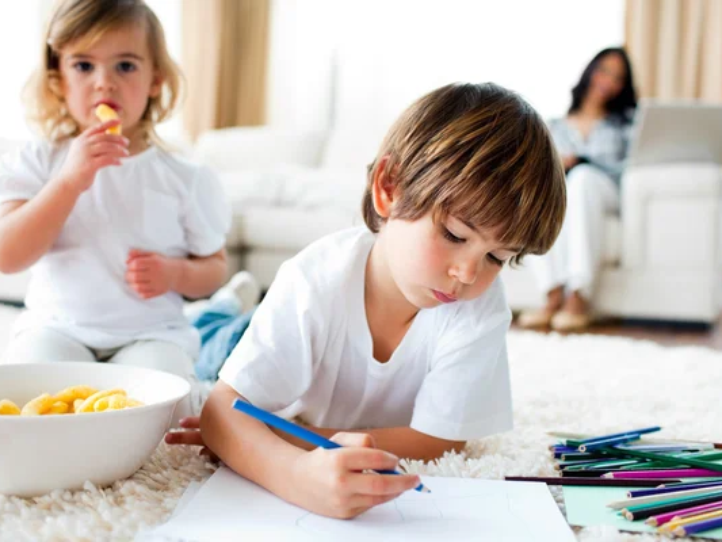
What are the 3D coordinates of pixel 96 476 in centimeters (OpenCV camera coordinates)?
(-25, 20, 76)

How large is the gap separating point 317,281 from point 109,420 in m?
0.28

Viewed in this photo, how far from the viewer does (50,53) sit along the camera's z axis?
47.6 inches

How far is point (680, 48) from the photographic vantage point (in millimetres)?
4037

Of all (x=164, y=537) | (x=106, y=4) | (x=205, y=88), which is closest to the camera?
(x=164, y=537)

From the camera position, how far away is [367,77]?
178 inches

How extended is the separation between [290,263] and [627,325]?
6.28 ft

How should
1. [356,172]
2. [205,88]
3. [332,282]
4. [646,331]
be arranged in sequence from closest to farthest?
[332,282], [646,331], [356,172], [205,88]

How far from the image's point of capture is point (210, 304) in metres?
1.68

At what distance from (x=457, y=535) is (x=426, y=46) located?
3.96 metres

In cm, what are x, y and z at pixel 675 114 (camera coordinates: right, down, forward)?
(100, -50, 256)

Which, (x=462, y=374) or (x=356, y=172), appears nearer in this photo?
(x=462, y=374)

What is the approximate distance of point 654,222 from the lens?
2.52 metres

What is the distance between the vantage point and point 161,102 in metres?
1.32

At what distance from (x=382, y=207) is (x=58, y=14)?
0.64 meters

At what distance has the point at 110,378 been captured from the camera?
35.9 inches

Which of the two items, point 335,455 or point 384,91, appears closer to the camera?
point 335,455

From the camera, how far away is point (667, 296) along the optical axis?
99.4 inches

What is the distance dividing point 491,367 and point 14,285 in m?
1.85

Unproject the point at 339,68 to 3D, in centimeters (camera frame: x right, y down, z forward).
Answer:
(-12, -116, 459)

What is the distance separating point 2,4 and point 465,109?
11.3ft

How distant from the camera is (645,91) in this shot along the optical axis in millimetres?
4071

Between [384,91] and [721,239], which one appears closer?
[721,239]
